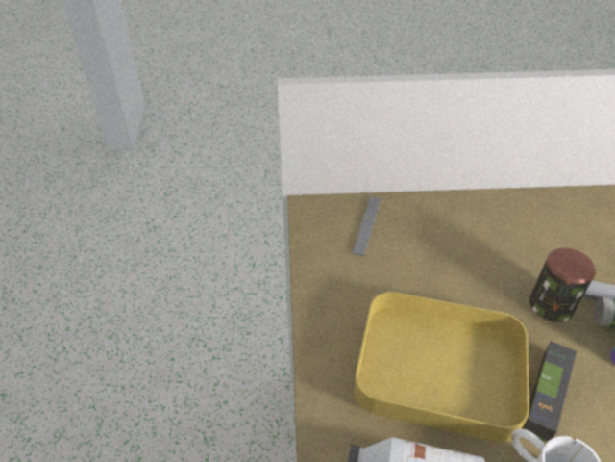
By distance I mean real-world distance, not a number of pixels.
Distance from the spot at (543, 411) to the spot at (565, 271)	21.9 centimetres
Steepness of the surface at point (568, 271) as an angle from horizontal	1 degree
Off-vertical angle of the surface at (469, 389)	90 degrees
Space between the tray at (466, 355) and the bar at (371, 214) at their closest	12.0 centimetres
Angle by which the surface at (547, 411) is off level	0 degrees
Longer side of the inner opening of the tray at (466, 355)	24.1 centimetres
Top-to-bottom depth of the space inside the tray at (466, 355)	4.2 centimetres
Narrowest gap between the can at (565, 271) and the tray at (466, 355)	6.5 centimetres
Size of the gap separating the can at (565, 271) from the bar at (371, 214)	29.5 centimetres
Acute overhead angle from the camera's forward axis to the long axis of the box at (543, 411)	28 degrees
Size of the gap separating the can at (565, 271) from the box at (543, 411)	6.5 centimetres
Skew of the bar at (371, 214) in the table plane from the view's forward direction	17 degrees
